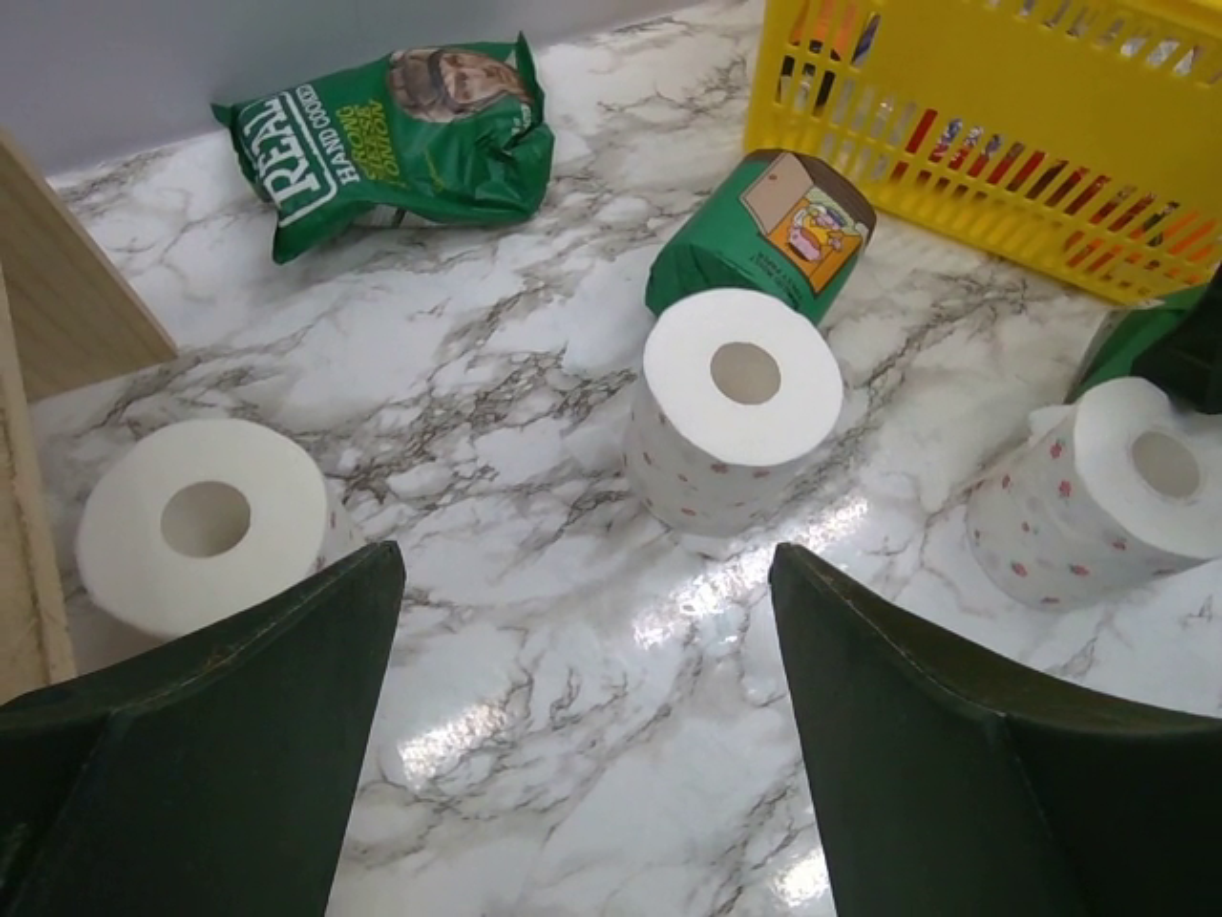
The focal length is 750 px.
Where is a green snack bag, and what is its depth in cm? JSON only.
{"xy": [430, 134], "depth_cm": 53.7}
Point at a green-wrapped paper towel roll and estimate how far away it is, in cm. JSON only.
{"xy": [783, 230], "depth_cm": 44.8}
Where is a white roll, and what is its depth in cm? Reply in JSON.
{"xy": [218, 514], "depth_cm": 34.7}
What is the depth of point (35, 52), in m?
0.483
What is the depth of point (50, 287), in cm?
40.4
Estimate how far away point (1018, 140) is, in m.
0.498
